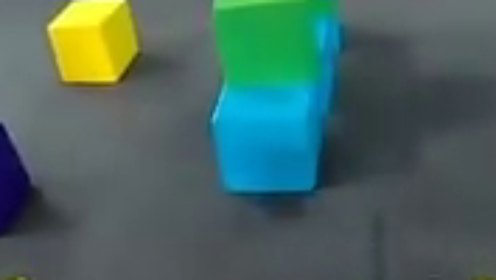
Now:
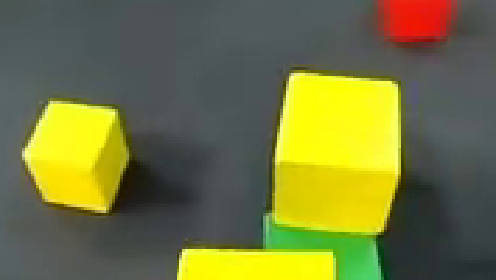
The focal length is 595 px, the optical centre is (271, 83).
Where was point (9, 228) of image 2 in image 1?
[29, 101]
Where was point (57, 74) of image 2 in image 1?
hidden
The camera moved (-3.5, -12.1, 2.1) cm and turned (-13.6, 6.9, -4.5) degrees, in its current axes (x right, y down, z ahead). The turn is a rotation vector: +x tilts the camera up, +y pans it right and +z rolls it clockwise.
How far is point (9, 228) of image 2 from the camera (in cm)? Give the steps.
Match in image 1: (29, 101)
Lens distortion: too large to triangulate
Estimated depth ≈ 22.0 cm
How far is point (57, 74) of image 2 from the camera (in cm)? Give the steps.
Match in image 1: hidden, so can't triangulate
Estimated depth ≈ 28.3 cm
